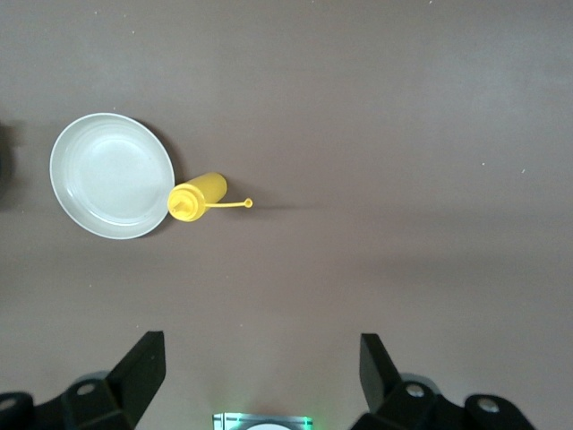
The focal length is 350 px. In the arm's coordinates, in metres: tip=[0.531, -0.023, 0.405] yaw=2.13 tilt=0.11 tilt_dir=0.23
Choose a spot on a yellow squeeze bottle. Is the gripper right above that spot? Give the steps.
Yellow squeeze bottle: pixel (198, 194)
Where the gripper would land: (288, 197)
Gap right in the image ≈ -0.107 m
Gap up in the image ≈ 0.028 m
Image right, in the arm's axes = (cos(yaw), sin(yaw)) = (cos(2.13), sin(2.13)) = (-0.531, 0.848)
Image up, in the arm's axes = (-sin(yaw), cos(yaw)) = (-0.848, -0.531)
Move = gap right * image right + gap up * image up = -0.107 * (-0.531, 0.848) + 0.028 * (-0.848, -0.531) = (0.033, -0.106) m
New position = tip + move = (0.531, -0.023) + (0.033, -0.106) = (0.564, -0.129) m
Distance to move = sqrt(0.033^2 + (-0.106)^2) = 0.111 m
Lined up (within 0.02 m)? 0.111 >= 0.02, so no
